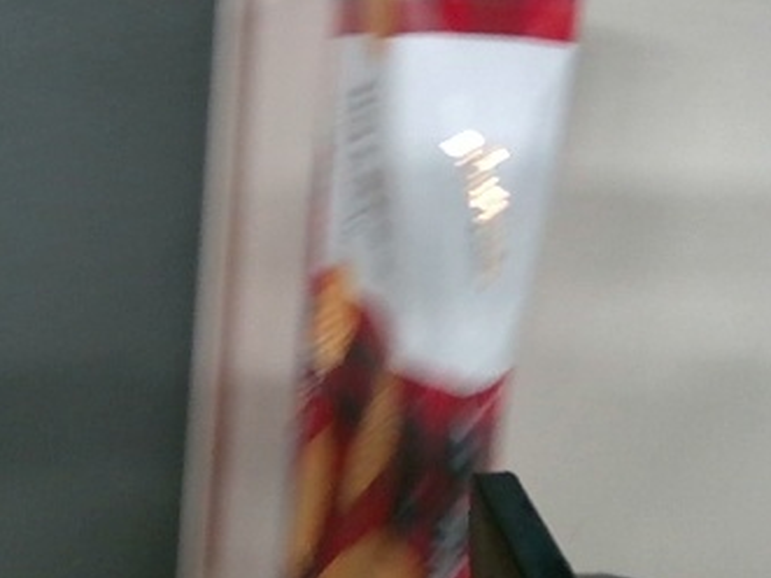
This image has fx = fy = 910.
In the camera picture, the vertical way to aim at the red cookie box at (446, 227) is up.
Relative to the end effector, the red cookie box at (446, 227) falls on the right.
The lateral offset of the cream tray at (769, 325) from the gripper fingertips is 18.6 centimetres right.
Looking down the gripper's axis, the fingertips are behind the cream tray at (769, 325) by 14.3 centimetres.
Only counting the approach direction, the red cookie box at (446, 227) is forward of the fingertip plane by 2.2 centimetres.
